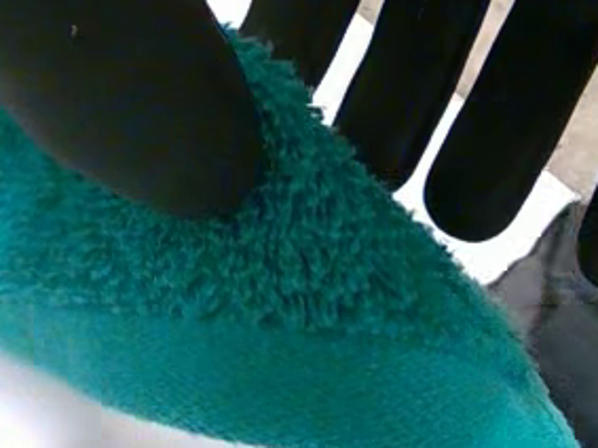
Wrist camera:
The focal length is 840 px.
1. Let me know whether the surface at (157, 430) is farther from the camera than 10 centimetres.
Yes.
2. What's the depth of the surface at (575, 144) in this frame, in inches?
25.2 inches or so.
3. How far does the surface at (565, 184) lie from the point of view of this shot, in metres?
The depth is 0.651 metres.
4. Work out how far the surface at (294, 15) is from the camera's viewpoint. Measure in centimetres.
Maybe 13.1 centimetres.
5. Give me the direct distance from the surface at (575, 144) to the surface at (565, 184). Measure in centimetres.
Roughly 3.3 centimetres in a straight line.
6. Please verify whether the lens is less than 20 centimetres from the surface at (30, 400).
No.
